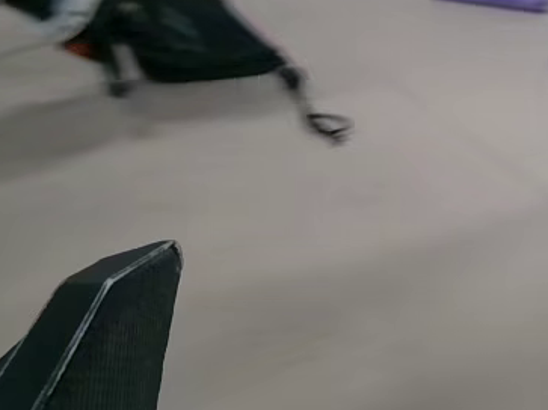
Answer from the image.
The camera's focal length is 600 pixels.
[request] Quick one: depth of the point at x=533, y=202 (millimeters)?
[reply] 314 millimeters
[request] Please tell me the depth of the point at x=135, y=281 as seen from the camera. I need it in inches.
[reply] 3 inches
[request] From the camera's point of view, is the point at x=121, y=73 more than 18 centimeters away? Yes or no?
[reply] yes
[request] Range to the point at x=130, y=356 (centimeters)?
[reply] 8 centimeters
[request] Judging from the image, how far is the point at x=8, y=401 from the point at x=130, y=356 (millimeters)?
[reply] 20 millimeters
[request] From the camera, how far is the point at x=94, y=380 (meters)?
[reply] 0.07 meters
